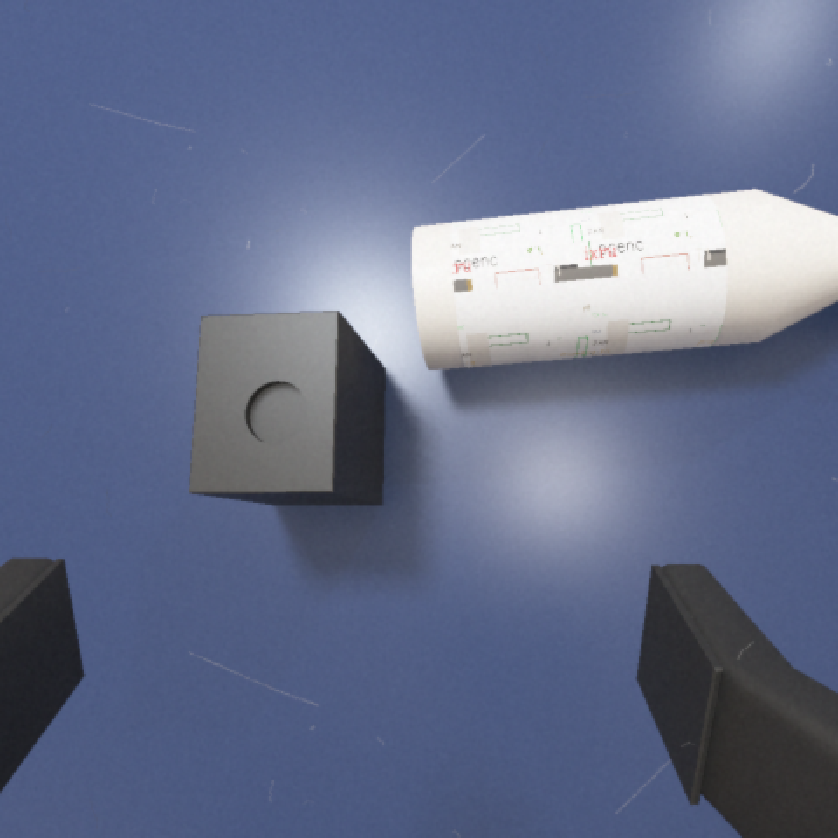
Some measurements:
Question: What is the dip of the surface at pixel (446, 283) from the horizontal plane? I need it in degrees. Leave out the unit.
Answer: 10

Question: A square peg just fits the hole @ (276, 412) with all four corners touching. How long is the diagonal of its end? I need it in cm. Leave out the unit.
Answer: 2

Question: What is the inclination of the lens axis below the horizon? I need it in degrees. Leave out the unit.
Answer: 76

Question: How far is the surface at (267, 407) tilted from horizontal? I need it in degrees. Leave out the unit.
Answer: 0

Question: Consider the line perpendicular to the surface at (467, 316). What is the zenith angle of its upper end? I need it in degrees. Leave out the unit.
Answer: 36

